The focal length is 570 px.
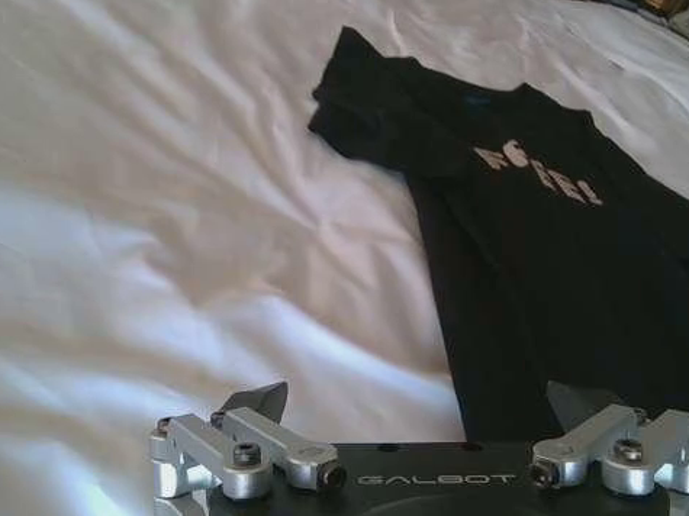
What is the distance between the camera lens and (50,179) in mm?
335

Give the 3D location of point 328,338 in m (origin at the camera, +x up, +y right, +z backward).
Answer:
(-0.045, -0.008, -0.318)

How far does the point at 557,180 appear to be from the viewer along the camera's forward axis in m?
0.597

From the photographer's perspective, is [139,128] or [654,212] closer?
[139,128]

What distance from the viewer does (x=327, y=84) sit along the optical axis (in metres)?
0.588

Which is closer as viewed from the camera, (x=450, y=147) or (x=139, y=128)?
(x=139, y=128)

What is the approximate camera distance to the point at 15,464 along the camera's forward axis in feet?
0.717

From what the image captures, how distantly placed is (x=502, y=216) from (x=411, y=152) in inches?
3.68

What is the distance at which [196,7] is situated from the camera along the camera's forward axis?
2.032 ft

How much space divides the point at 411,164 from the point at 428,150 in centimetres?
2.5

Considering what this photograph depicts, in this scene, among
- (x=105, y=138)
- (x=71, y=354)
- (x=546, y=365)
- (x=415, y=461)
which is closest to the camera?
(x=415, y=461)

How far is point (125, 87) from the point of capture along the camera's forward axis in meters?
0.455

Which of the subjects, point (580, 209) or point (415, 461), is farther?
point (580, 209)

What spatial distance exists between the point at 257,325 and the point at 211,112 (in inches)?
9.49

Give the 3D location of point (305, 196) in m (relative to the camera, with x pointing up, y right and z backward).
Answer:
(0.047, -0.029, -0.438)

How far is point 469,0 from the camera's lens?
1.193 metres

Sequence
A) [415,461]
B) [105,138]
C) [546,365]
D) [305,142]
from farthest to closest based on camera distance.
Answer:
[305,142]
[105,138]
[546,365]
[415,461]

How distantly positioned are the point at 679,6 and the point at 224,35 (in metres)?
2.439

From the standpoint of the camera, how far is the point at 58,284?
287 mm

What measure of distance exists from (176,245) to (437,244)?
7.01 inches

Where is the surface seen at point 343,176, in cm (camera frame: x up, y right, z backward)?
(6.6, 0.0, -46.5)

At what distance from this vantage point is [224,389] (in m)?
0.274

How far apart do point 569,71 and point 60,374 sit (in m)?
0.992
